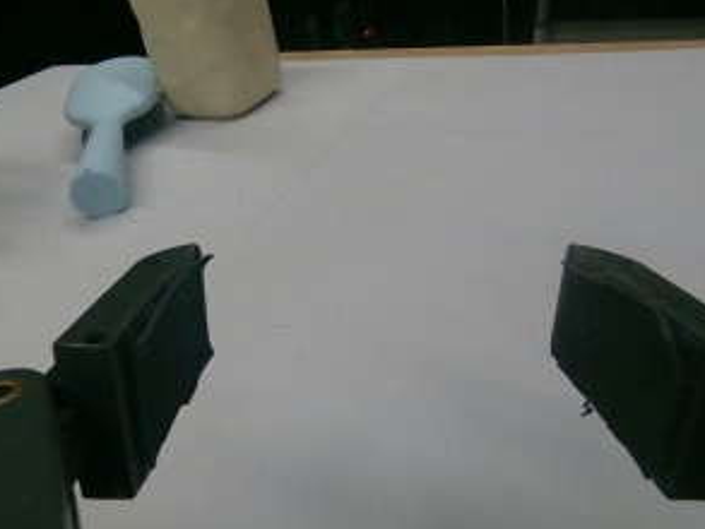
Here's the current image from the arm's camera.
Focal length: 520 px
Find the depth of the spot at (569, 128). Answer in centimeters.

30.7 cm

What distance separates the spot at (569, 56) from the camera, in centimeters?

41.2 cm

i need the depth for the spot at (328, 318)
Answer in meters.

0.204 m

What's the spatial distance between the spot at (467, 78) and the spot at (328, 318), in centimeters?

27.4 cm

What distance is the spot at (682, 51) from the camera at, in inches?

15.0 in

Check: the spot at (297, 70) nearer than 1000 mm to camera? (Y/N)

Y

